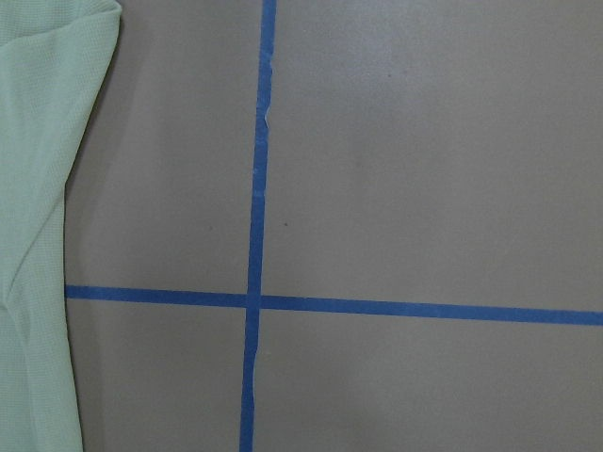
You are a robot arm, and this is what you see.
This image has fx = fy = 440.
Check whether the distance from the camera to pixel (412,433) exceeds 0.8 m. No.
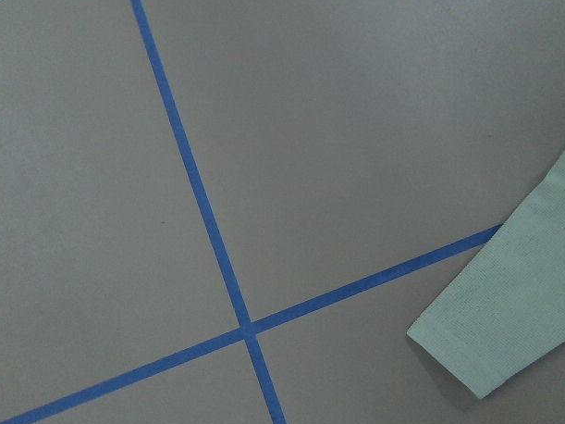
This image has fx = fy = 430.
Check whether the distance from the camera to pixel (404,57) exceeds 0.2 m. Yes.
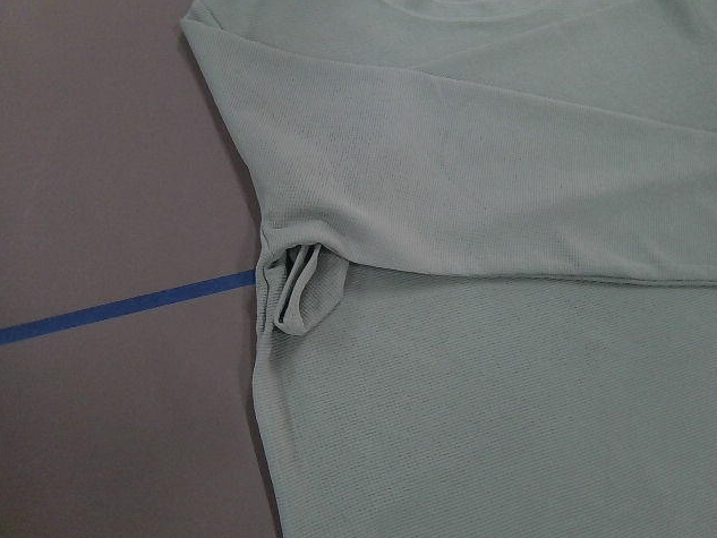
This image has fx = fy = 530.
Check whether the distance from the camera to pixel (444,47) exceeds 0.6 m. No.
